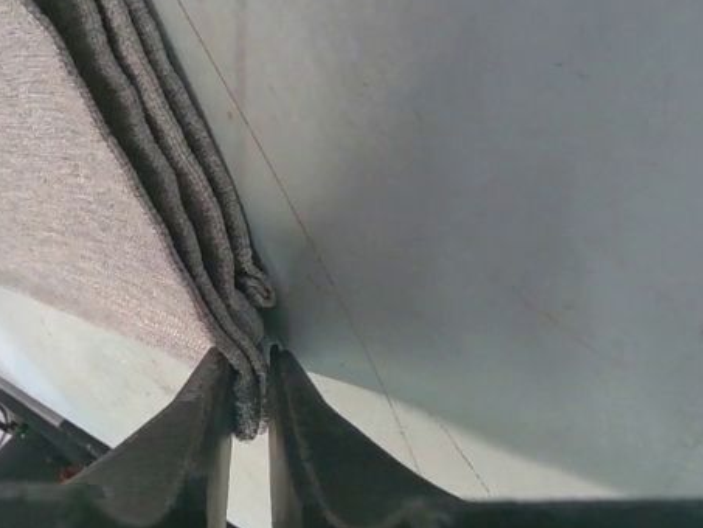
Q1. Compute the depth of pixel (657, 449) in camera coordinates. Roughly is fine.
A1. I'd estimate 4 inches.

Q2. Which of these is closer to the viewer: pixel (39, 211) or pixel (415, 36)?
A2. Pixel (415, 36) is nearer.

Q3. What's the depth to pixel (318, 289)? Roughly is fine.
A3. Roughly 5 inches.

